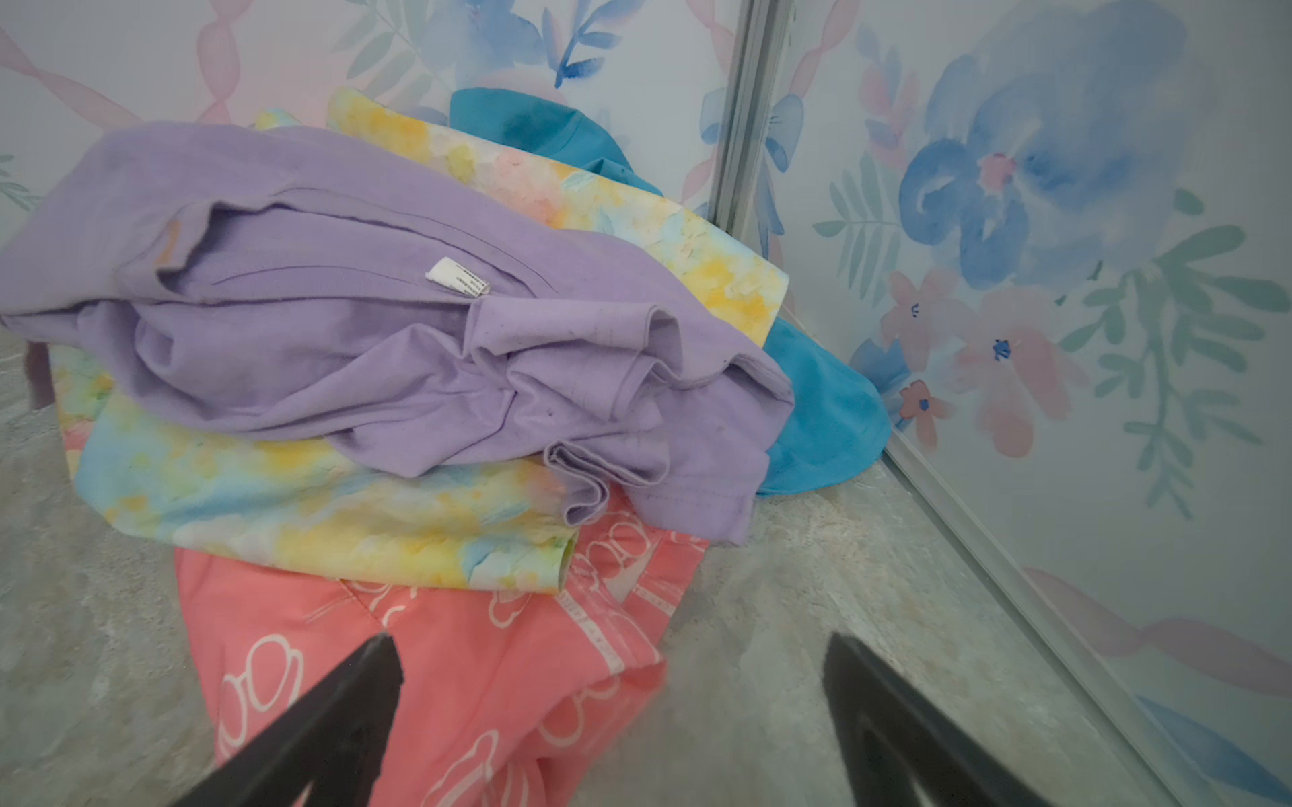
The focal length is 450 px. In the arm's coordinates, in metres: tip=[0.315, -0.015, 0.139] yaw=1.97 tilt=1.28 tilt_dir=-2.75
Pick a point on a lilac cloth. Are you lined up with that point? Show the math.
Lilac cloth: pixel (226, 256)
Where the gripper would land if lowered straight down: (604, 760)
Offset right in the image ≈ -0.160 m
Offset up in the image ≈ 0.147 m
Image right, in the arm's axes = (cos(yaw), sin(yaw)) = (cos(1.97), sin(1.97)) = (-0.389, 0.921)
Image up, in the arm's axes = (-sin(yaw), cos(yaw)) = (-0.921, -0.389)
Move = offset right * image right + offset up * image up = -0.160 * (-0.389, 0.921) + 0.147 * (-0.921, -0.389) = (-0.073, -0.205) m
Goal = tip + move = (0.315, -0.015) + (-0.073, -0.205) = (0.242, -0.220) m
Distance to move = sqrt((-0.073)^2 + (-0.205)^2) = 0.218 m
Lined up (within 0.02 m)? 0.218 >= 0.02, so no
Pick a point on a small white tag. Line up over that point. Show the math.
Small white tag: pixel (446, 273)
Where the gripper would land if lowered straight down: (604, 760)
Offset right in the image ≈ -0.078 m
Offset up in the image ≈ 0.168 m
Image right, in the arm's axes = (cos(yaw), sin(yaw)) = (cos(1.97), sin(1.97)) = (-0.389, 0.921)
Image up, in the arm's axes = (-sin(yaw), cos(yaw)) = (-0.921, -0.389)
Move = offset right * image right + offset up * image up = -0.078 * (-0.389, 0.921) + 0.168 * (-0.921, -0.389) = (-0.124, -0.137) m
Goal = tip + move = (0.315, -0.015) + (-0.124, -0.137) = (0.191, -0.152) m
Distance to move = sqrt((-0.124)^2 + (-0.137)^2) = 0.185 m
Lined up before moving (within 0.02 m)? 0.185 >= 0.02, so no
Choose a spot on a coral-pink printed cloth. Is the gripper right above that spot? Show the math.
Coral-pink printed cloth: pixel (531, 674)
Where the gripper would land if lowered straight down: (604, 760)
Offset right in the image ≈ -0.024 m
Offset up in the image ≈ 0.018 m
Image right, in the arm's axes = (cos(yaw), sin(yaw)) = (cos(1.97), sin(1.97)) = (-0.389, 0.921)
Image up, in the arm's axes = (-sin(yaw), cos(yaw)) = (-0.921, -0.389)
Move = offset right * image right + offset up * image up = -0.024 * (-0.389, 0.921) + 0.018 * (-0.921, -0.389) = (-0.007, -0.029) m
Goal = tip + move = (0.315, -0.015) + (-0.007, -0.029) = (0.308, -0.044) m
Distance to move = sqrt((-0.007)^2 + (-0.029)^2) = 0.030 m
Lined up (within 0.02 m)? 0.030 >= 0.02, so no
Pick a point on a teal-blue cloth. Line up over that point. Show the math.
Teal-blue cloth: pixel (836, 432)
Where the gripper would land if lowered straight down: (604, 760)
Offset right in the image ≈ 0.151 m
Offset up in the image ≈ 0.165 m
Image right, in the arm's axes = (cos(yaw), sin(yaw)) = (cos(1.97), sin(1.97)) = (-0.389, 0.921)
Image up, in the arm's axes = (-sin(yaw), cos(yaw)) = (-0.921, -0.389)
Move = offset right * image right + offset up * image up = 0.151 * (-0.389, 0.921) + 0.165 * (-0.921, -0.389) = (-0.211, 0.075) m
Goal = tip + move = (0.315, -0.015) + (-0.211, 0.075) = (0.104, 0.060) m
Distance to move = sqrt((-0.211)^2 + 0.075^2) = 0.224 m
Lined up before moving (within 0.02 m)? 0.224 >= 0.02, so no
